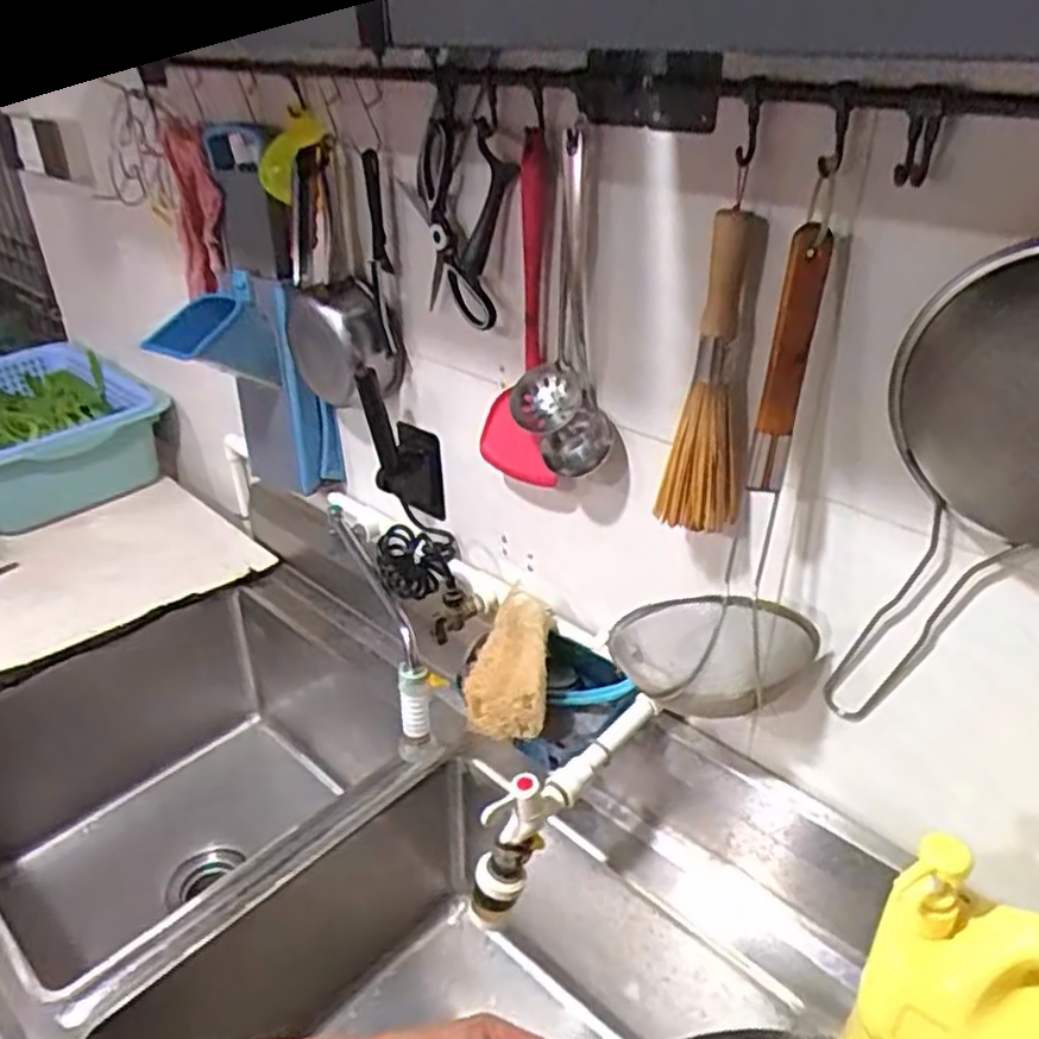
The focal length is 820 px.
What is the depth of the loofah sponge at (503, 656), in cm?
86.8
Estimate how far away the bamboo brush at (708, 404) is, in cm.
64.6
